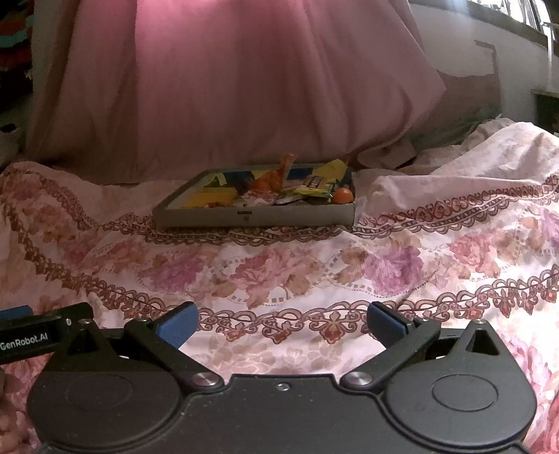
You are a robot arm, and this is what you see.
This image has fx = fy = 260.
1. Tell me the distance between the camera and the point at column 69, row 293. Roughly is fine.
Close to 313 mm.
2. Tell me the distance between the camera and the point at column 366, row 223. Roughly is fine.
Close to 376 mm.
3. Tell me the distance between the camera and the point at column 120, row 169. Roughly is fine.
Close to 774 mm.
